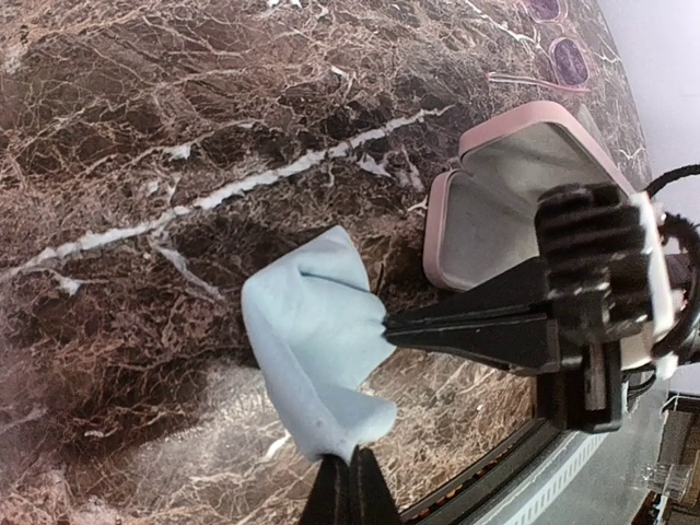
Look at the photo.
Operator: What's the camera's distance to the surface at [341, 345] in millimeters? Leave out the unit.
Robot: 156
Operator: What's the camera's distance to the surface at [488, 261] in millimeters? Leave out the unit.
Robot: 228
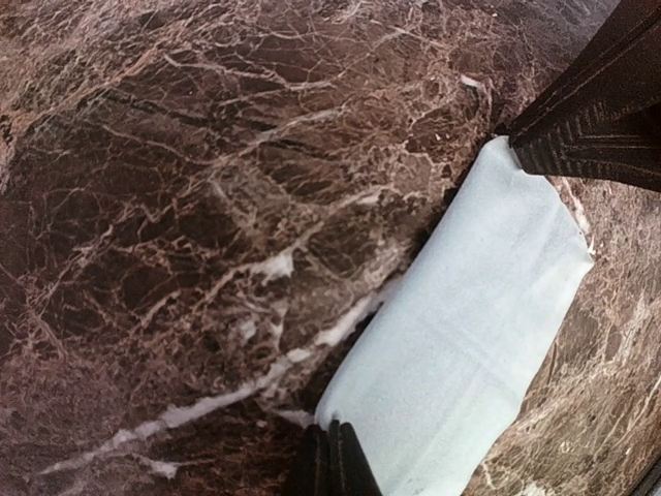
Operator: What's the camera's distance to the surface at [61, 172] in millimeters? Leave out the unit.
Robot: 83
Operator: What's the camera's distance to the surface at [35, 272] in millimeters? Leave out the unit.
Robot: 80
